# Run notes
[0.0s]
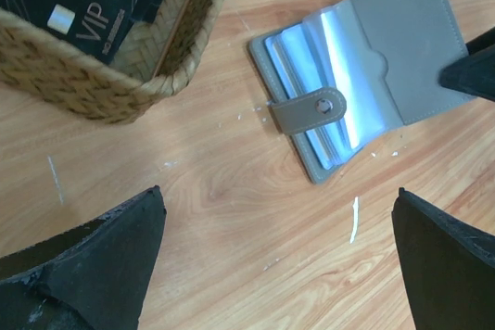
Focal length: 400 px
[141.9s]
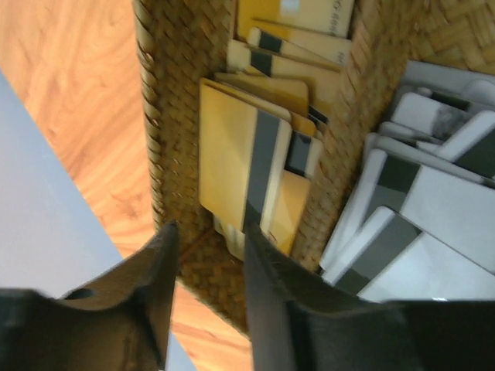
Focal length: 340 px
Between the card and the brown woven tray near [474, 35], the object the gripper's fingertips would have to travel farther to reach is the brown woven tray.
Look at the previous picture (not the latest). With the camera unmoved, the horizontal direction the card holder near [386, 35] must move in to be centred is left.
